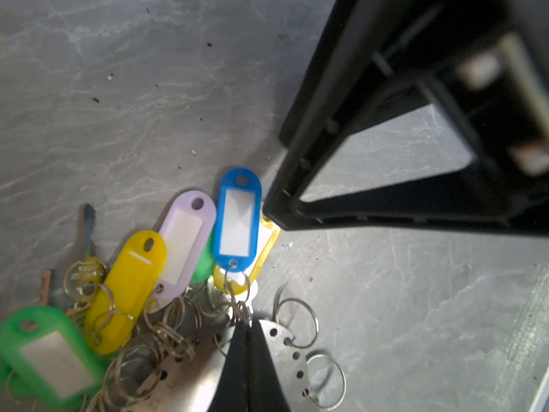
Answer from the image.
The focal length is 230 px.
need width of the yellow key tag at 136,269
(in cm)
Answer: 2.0 centimeters.
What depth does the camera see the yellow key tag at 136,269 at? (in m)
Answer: 0.100 meters.
